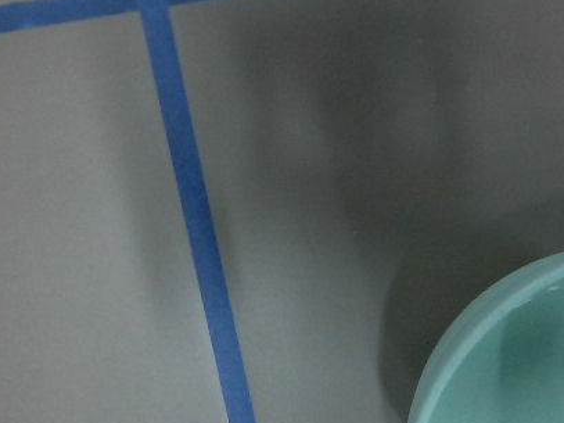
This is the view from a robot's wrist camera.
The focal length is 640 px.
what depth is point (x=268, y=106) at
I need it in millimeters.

234 millimetres

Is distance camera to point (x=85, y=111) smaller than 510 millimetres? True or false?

true

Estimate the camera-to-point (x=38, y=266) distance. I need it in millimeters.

245 millimetres

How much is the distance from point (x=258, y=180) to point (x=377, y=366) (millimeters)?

85 millimetres

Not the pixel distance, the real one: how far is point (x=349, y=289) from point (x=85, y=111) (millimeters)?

116 millimetres

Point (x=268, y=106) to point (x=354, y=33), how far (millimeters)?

40 millimetres

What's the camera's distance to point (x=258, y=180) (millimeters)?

238 millimetres

